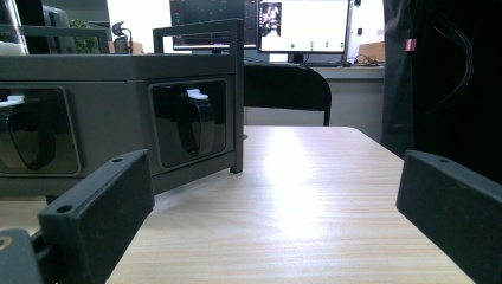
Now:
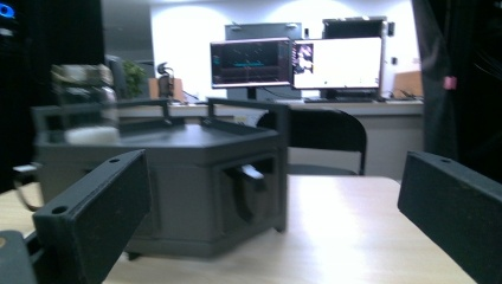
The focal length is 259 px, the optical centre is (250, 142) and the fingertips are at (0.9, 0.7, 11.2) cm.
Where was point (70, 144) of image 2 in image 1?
out of view
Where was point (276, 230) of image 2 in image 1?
[231, 171]
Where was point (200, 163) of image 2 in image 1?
[128, 79]
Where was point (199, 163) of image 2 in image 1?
[127, 79]
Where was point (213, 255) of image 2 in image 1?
[154, 194]
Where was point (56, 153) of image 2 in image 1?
out of view
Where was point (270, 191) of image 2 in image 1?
[221, 123]
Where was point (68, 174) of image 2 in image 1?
out of view
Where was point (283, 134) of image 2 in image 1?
[236, 55]
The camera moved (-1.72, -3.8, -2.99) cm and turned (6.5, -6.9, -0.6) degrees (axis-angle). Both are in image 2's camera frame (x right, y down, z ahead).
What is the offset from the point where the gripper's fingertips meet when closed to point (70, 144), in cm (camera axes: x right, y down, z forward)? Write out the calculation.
Match in image 1: out of view, so can't triangulate
Depth ≈ 23.1 cm
Right of the camera ≈ -16.2 cm
Down from the camera ≈ 0.3 cm
From the fingertips = (right, down, depth) - fingertips = (-16.2, 0.3, 23.1) - (0.9, 0.7, 11.2) = (-17.1, -0.4, 11.9) cm
Would the fingertips close on that exact spot? no
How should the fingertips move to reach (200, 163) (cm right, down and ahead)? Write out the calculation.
Match in image 1: (128, 79)
Lens distortion: small
Corrected for the turn = (128, 79) rotated by (-6.5, 6.9, 0.6) degrees = (167, 111)
Disparity in y = 111 - 163 = -52 px
Pixels from centre = 111 - 142 = -31 px
Depth = (focal length * move down - pixels from centre * move ahead) / disparity = (259 * (-3.8) - (-31) * (-2.99)) / (-52) = (-984.2 - 92.69) / (-52) = -1076.89 / (-52) = 20.7 cm
Right of the camera = (x - centre x) * depth / focal length = (200 - 250) * 20.7 / 259 = -4.0 cm
Down from the camera = (y - centre y) * depth / focal length = (163 - 142) * 20.7 / 259 = 1.7 cm
From the fingertips = (right, down, depth) - fingertips = (-4.0, 1.7, 20.7) - (0.9, 0.7, 11.2) = (-4.9, 1.0, 9.5) cm
Would the fingertips close on that exact spot? no
